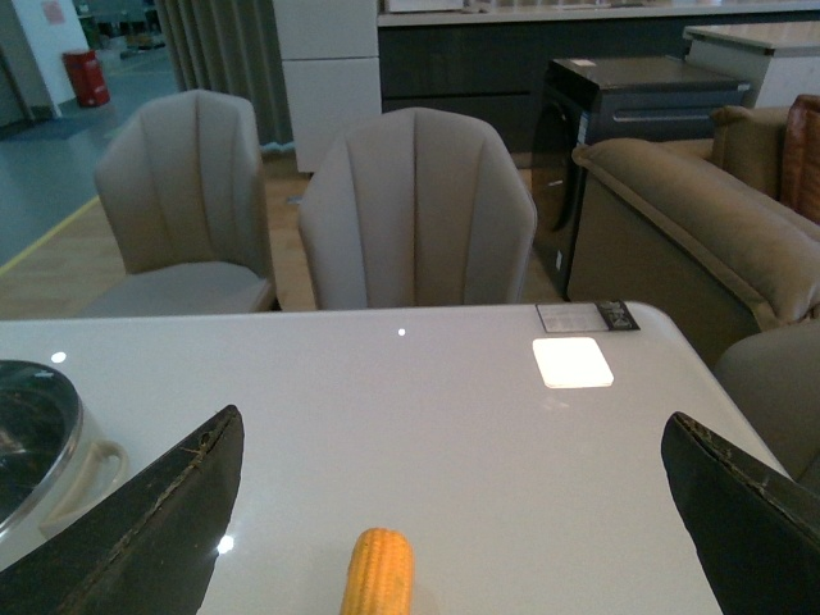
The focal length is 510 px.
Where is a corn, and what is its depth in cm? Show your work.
Pixel: (378, 570)
Edge pixels: (348, 570), (412, 574)
Span in the image = √((412 − 348)² + (574 − 570)²) = 64 px
Actual span ≈ 4.7 cm
Distance = focal length × actual span ÷ span in the image = 510 × 4.7 ÷ 64 = 37.5 cm
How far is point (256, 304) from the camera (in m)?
1.35
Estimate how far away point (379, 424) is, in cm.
58.6
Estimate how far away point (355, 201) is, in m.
1.03
